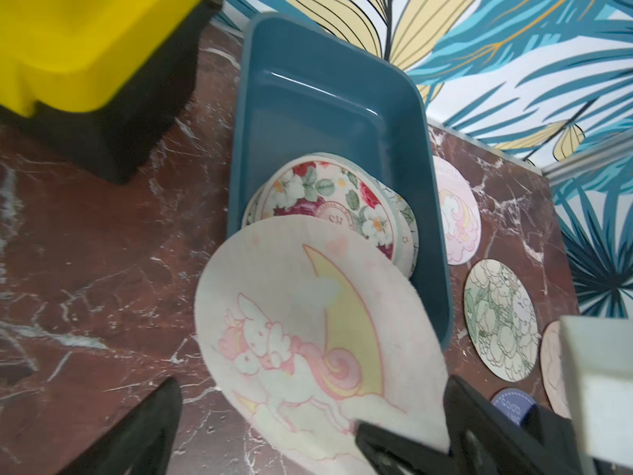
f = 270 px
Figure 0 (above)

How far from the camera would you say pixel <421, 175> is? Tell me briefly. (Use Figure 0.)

The distance from the camera to pixel <421, 175> is 35.6 cm.

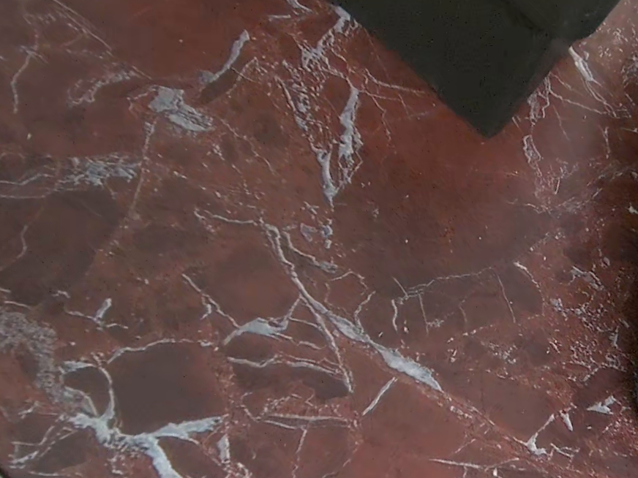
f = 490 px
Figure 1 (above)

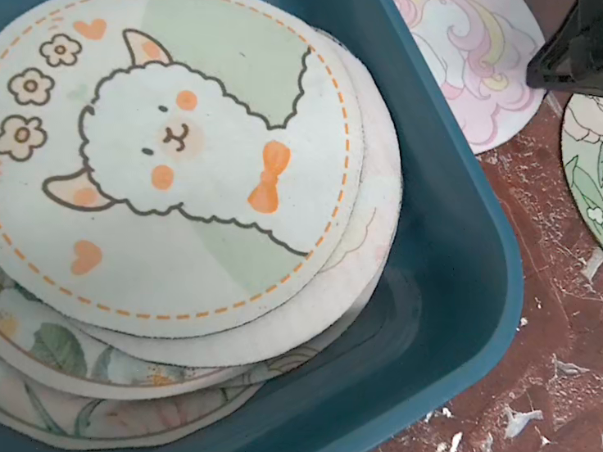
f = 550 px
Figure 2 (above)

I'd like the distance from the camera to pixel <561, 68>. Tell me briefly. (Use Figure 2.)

The distance between the lens and pixel <561, 68> is 33.5 cm.

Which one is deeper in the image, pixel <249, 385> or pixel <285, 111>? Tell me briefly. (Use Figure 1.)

Between pixel <285, 111> and pixel <249, 385>, the object deeper in the scene is pixel <285, 111>.

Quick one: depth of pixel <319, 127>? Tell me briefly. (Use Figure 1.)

Pixel <319, 127> is at a depth of 27.9 cm.

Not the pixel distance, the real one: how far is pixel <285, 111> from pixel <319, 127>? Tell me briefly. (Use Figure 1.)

Taking depth into account, pixel <285, 111> and pixel <319, 127> are 2.0 cm apart.

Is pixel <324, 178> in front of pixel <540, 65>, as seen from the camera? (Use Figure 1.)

no

